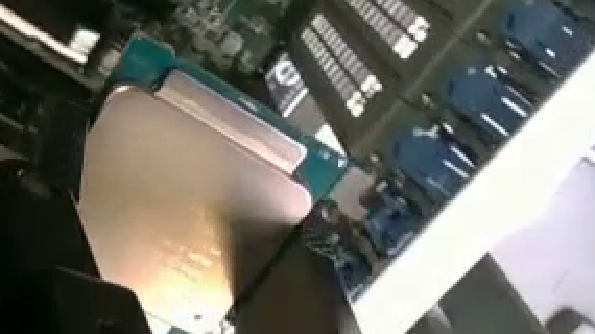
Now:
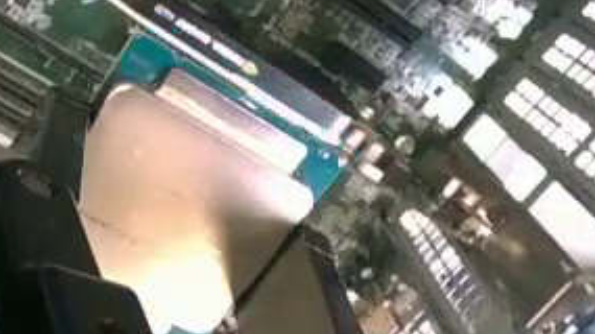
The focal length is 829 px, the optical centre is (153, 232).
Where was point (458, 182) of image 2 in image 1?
hidden
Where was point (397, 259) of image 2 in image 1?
hidden
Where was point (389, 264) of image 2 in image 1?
hidden
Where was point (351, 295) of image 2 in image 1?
hidden
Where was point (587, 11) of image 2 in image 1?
out of view
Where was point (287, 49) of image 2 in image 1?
out of view
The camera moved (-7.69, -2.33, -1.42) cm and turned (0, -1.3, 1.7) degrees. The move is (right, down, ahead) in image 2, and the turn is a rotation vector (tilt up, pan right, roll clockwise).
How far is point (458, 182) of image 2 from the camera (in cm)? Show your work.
Match in image 1: hidden, so can't triangulate
Estimated depth ≈ 30.9 cm
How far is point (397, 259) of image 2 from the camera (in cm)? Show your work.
Match in image 1: hidden, so can't triangulate
Estimated depth ≈ 35.1 cm
